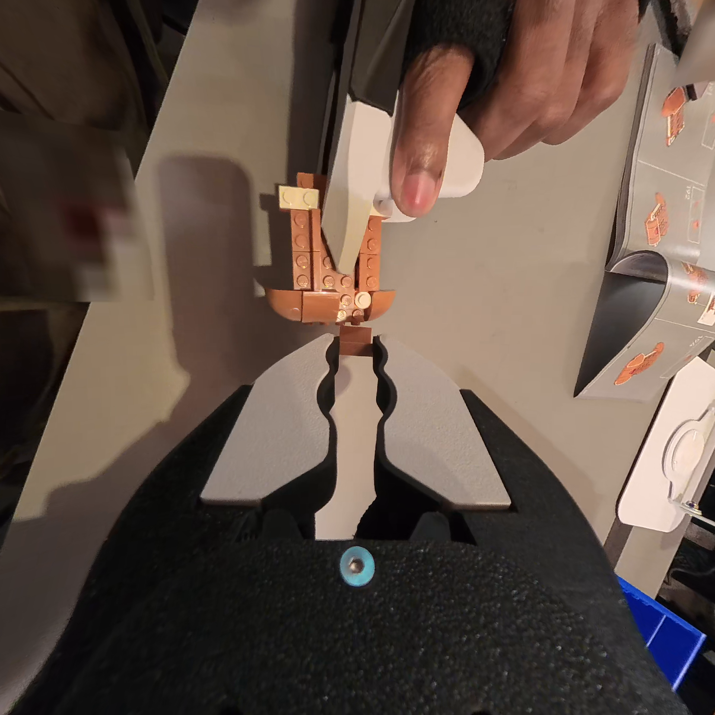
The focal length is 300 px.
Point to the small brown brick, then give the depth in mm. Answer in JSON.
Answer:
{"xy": [355, 345], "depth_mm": 142}

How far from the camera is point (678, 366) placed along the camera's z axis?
32.3 cm

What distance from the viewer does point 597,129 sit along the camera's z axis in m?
0.264

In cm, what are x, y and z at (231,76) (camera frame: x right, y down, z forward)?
(-7.1, -15.8, 16.9)

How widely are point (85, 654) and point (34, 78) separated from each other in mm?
186

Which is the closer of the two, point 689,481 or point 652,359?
point 652,359

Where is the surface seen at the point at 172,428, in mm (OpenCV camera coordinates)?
(-117, 45, 190)

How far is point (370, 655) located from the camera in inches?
1.61

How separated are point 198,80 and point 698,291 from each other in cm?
41.8

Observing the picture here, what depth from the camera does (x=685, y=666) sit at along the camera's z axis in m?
0.273

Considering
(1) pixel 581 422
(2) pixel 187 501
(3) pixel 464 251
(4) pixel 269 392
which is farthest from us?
(1) pixel 581 422

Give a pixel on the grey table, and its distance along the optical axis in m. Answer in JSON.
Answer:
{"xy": [483, 309], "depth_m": 0.257}

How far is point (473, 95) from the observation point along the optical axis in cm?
11.2

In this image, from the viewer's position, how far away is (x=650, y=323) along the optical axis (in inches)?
10.44

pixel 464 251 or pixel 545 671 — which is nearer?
pixel 545 671

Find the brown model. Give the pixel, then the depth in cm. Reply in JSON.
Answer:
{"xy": [333, 270], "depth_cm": 13.3}

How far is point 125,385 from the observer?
0.177 m

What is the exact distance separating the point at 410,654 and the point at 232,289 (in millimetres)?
190

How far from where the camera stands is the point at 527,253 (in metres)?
0.262

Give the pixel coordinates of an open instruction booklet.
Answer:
[657, 251]

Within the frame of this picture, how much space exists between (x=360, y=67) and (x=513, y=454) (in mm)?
121
